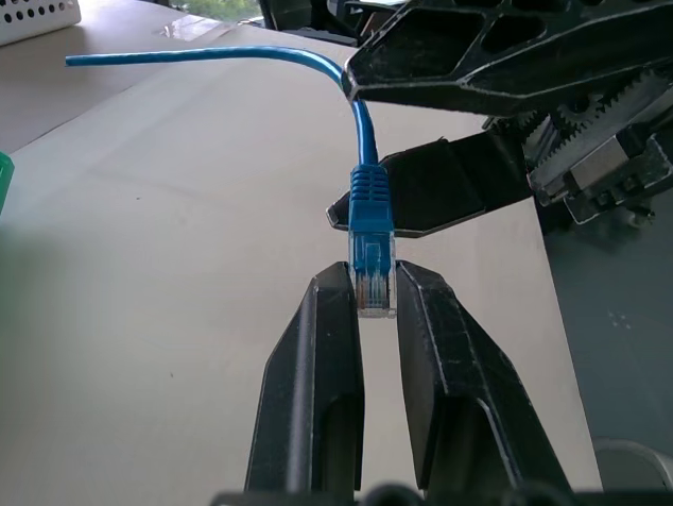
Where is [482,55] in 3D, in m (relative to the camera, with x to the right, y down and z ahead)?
(0.025, -0.034, 0.071)

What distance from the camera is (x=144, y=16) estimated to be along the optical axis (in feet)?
1.89

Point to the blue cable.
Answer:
(364, 201)

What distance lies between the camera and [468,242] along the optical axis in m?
0.29

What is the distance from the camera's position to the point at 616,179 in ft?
0.33

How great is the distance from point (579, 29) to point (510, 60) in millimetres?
13

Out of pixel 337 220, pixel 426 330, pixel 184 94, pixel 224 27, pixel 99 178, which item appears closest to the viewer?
pixel 426 330

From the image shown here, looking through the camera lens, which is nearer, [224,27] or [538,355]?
[538,355]

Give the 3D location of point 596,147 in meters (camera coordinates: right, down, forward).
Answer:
(0.065, -0.026, 0.103)

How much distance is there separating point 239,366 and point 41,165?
0.715ft

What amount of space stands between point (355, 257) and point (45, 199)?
0.819 ft

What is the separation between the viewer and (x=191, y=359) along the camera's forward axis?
190mm

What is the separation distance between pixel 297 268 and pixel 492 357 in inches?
7.19

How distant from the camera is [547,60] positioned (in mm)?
72

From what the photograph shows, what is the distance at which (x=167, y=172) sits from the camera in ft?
0.98

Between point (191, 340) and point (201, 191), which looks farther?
point (201, 191)

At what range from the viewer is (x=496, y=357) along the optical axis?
0.07m

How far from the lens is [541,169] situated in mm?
124
